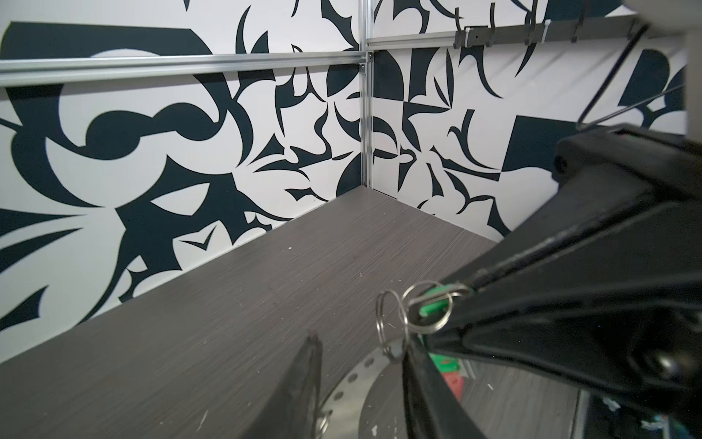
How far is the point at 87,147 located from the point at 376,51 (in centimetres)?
74.5

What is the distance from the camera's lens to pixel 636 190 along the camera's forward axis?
7.2 cm

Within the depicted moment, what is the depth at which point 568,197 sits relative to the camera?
0.083m

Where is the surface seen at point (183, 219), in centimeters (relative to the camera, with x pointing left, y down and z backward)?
(42.0, 2.1, -58.3)

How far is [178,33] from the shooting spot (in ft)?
1.553

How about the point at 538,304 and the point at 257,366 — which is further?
the point at 257,366

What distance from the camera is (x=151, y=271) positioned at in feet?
1.853

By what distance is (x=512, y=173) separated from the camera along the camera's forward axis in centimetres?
63.6

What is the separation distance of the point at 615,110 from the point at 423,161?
17.38 inches

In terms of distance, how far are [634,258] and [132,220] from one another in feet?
2.332

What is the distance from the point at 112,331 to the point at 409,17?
0.960 m

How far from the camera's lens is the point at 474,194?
28.66 inches

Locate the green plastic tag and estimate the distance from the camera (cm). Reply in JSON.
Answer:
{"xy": [431, 309], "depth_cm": 8.4}

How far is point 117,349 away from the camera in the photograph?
436 millimetres

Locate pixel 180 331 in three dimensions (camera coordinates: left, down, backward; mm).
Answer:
(339, 214, -461)

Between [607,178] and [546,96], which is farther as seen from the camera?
[546,96]

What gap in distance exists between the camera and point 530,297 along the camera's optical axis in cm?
7.0

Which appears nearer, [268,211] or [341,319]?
[341,319]
